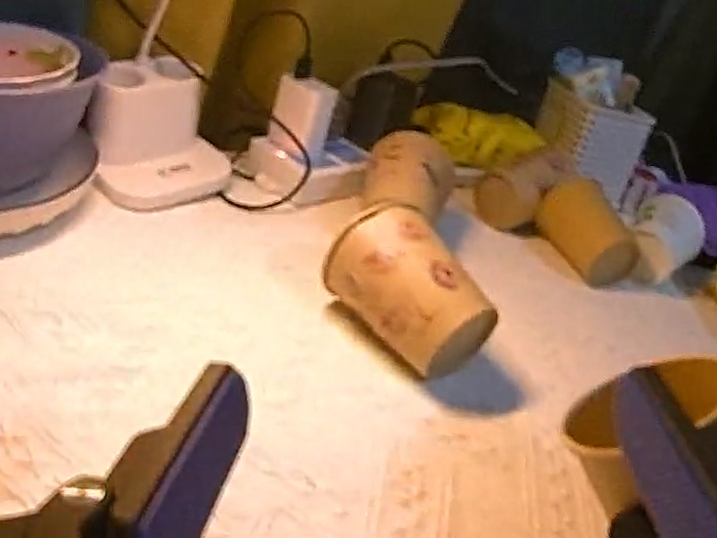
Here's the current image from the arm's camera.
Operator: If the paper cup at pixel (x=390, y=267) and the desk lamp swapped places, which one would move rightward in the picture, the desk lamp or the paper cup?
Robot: the desk lamp
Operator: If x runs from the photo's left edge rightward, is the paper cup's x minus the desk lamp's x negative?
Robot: no
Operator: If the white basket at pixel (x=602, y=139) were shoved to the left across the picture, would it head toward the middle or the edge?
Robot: the middle
